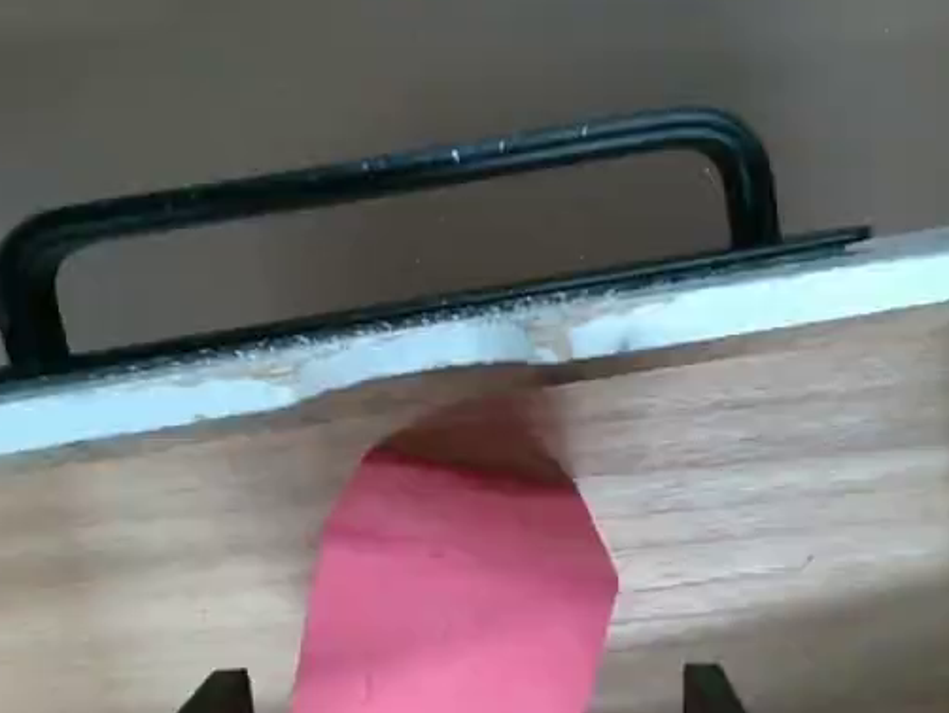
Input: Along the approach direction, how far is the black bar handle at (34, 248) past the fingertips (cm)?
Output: 0.9 centimeters
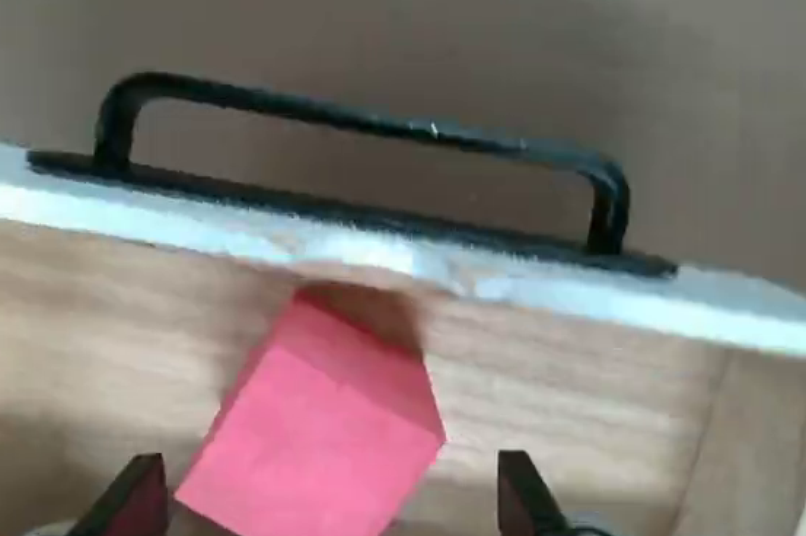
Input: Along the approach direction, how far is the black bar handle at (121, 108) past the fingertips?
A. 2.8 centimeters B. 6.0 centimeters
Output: A
